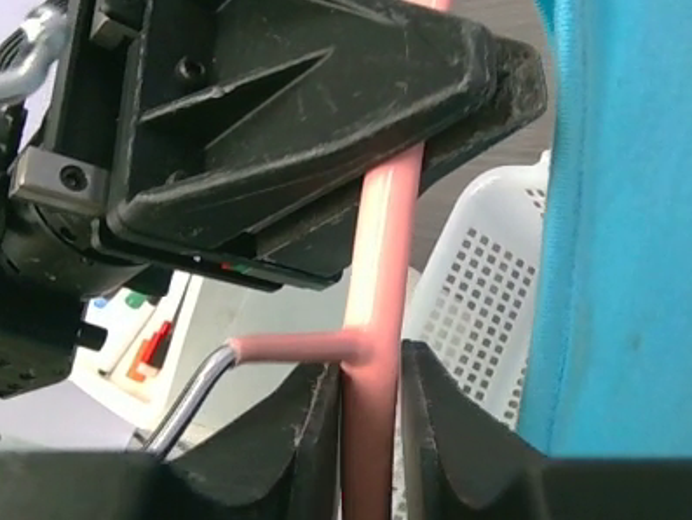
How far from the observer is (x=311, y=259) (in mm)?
156

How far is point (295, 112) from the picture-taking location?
0.13 m

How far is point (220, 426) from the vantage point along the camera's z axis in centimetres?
46.8

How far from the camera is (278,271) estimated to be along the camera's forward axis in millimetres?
161

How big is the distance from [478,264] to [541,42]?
30.6cm

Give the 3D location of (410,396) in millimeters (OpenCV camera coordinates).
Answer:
(10, 22, 107)

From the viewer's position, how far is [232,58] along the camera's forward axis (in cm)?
15.1

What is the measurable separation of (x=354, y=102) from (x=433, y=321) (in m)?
0.43

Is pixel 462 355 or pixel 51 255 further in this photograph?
pixel 462 355

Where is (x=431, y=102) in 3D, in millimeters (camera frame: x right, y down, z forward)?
(13, -24, 106)

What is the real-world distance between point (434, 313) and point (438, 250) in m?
0.05

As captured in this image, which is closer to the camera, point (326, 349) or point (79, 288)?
point (326, 349)

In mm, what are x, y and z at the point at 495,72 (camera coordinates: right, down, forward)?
(23, -29, 106)

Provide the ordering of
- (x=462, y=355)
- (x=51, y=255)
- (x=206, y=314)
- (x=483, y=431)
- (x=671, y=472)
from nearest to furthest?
(x=671, y=472) → (x=483, y=431) → (x=51, y=255) → (x=206, y=314) → (x=462, y=355)

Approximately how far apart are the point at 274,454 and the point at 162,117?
0.279 feet

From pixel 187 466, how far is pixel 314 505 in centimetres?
1.6

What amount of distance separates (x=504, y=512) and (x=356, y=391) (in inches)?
3.04

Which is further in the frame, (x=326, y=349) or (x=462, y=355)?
(x=462, y=355)

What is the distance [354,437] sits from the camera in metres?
0.12

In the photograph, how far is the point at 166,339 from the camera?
478mm

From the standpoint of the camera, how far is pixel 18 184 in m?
0.14

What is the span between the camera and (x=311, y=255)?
154 mm

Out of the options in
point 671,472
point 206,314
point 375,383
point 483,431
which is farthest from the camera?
point 206,314
